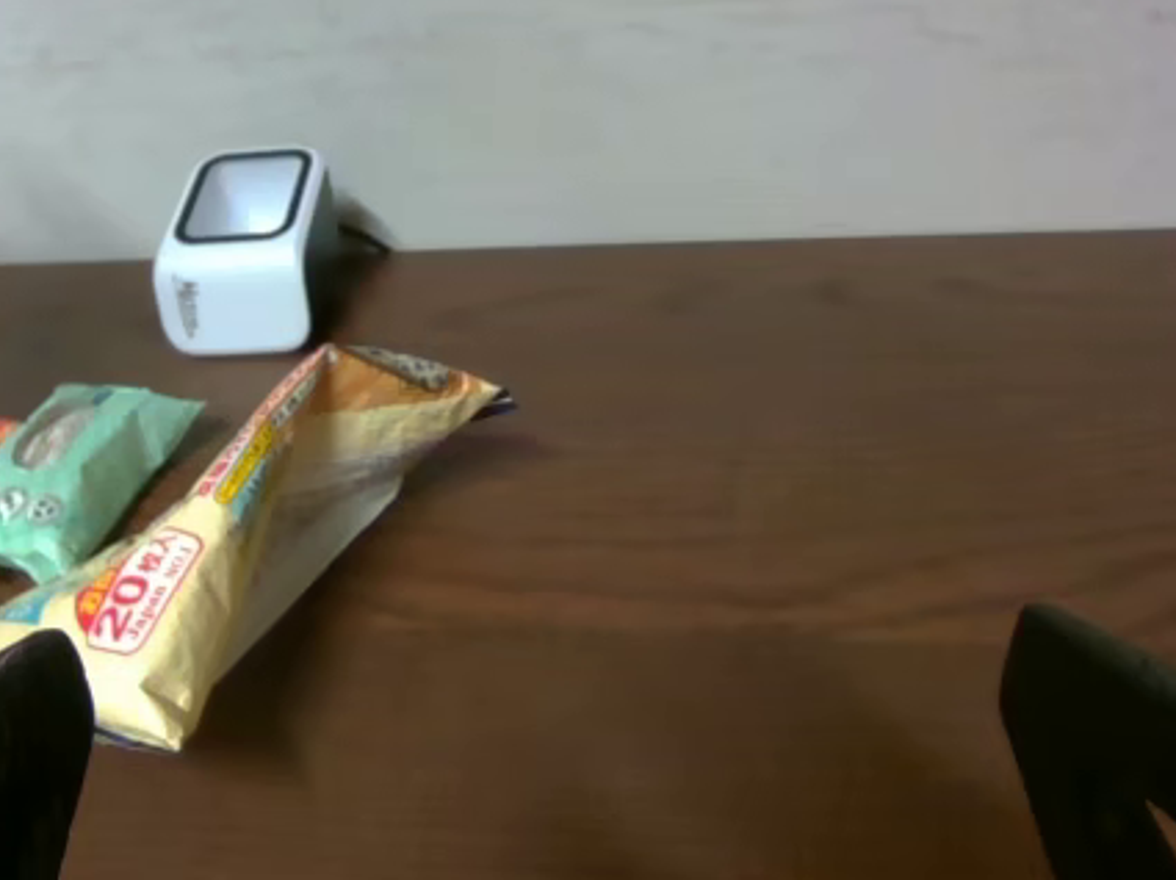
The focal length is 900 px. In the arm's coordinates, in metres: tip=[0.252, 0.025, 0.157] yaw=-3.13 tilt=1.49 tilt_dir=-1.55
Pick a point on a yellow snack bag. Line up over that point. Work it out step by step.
Yellow snack bag: at (178, 599)
Where the gripper would land: below the picture
Error right in the picture: about -0.106 m
Error up in the picture: about 0.121 m
Picture right, in the arm's axes = (cos(yaw), sin(yaw)) = (cos(-3.13), sin(-3.13)) = (-1.000, -0.012)
Picture up, in the arm's axes = (-sin(yaw), cos(yaw)) = (0.012, -1.000)
Move = error right * picture right + error up * picture up = -0.106 * (-1.000, -0.012) + 0.121 * (0.012, -1.000) = (0.107, -0.120) m
New position = tip + move = (0.252, 0.025) + (0.107, -0.120) = (0.359, -0.095) m
Length of the move = sqrt(0.107^2 + (-0.120)^2) = 0.161 m
Lined up to begin with (within 0.02 m)? 0.161 >= 0.02, so no
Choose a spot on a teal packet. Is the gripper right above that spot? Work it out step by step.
Teal packet: at (29, 516)
Where the gripper would land: below the picture
Error right in the picture: about -0.211 m
Error up in the picture: about 0.217 m
Picture right, in the arm's axes = (cos(yaw), sin(yaw)) = (cos(-3.13), sin(-3.13)) = (-1.000, -0.012)
Picture up, in the arm's axes = (-sin(yaw), cos(yaw)) = (0.012, -1.000)
Move = error right * picture right + error up * picture up = -0.211 * (-1.000, -0.012) + 0.217 * (0.012, -1.000) = (0.214, -0.214) m
New position = tip + move = (0.252, 0.025) + (0.214, -0.214) = (0.466, -0.189) m
Length of the move = sqrt(0.214^2 + (-0.214)^2) = 0.303 m
Lined up (within 0.02 m)? 0.303 >= 0.02, so no
